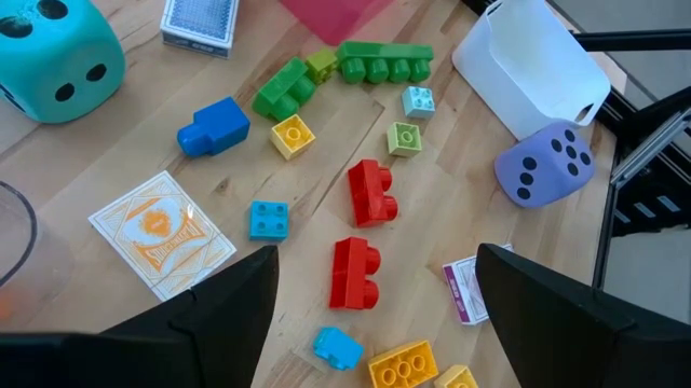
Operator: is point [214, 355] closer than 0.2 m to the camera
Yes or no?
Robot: Yes.
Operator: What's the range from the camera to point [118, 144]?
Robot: ~0.300 m.
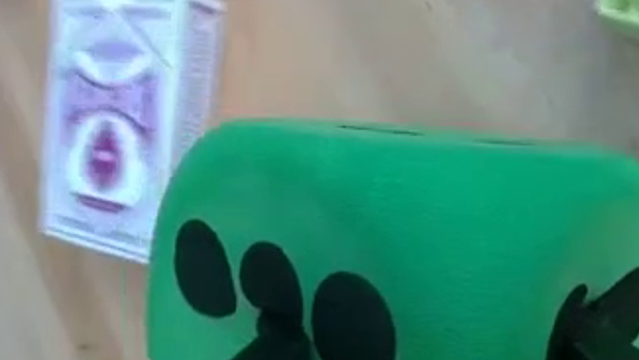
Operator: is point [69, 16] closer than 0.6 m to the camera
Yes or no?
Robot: Yes.
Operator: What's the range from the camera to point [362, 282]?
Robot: ~0.083 m.
